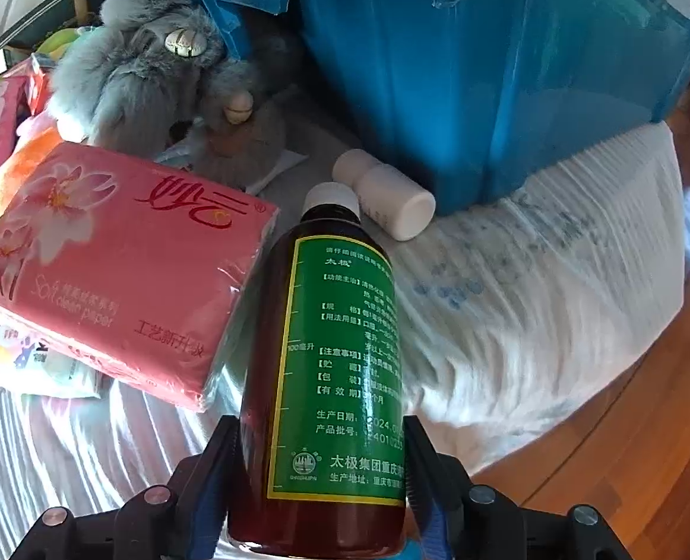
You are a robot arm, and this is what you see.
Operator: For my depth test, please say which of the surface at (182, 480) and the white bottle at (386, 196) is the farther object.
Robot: white bottle at (386, 196)
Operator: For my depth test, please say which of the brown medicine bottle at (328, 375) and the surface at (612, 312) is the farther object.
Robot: surface at (612, 312)
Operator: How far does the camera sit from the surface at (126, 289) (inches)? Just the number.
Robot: 4.2
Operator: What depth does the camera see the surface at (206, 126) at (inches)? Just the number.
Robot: 7.0
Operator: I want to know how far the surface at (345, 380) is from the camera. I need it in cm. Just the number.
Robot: 9.2
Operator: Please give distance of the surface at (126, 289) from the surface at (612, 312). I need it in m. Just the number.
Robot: 0.231
